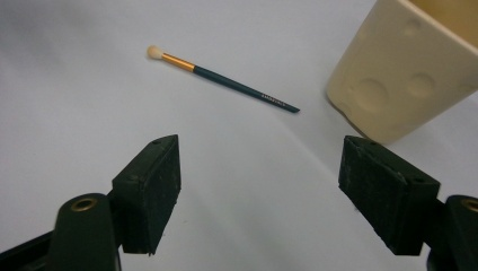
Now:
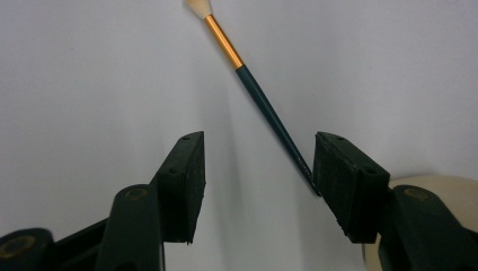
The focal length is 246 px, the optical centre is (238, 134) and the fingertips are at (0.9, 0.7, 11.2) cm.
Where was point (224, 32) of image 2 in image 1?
[176, 59]
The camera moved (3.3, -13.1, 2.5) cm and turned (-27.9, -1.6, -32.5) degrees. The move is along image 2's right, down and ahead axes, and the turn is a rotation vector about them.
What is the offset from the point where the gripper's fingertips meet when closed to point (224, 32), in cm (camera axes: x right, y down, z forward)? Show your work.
Match in image 1: (176, 59)
Lens distortion: small
With the camera's turn undone = (176, 59) rotated by (27.9, 1.6, 32.5) degrees = (272, -135)
Disparity in y = -135 - 32 = -167 px
Pixels from centre = -135 - 134 = -269 px
Depth = (focal length * move down - pixels from centre * move ahead) / disparity = (246 * (-13.1) - (-269) * 2.5) / (-167) = (-3222.6 - (-672.5)) / (-167) = -2550.1 / (-167) = 15.3 cm
Right of the camera = (x - centre x) * depth / focal length = (224 - 238) * 15.3 / 246 = -0.9 cm
Down from the camera = (y - centre y) * depth / focal length = (32 - 134) * 15.3 / 246 = -6.3 cm
From the fingertips = (right, down, depth) - fingertips = (-0.9, -6.3, 15.3) - (0.9, 0.7, 11.2) = (-1.8, -7.0, 4.1) cm
Would closing now pinch that exact spot? no
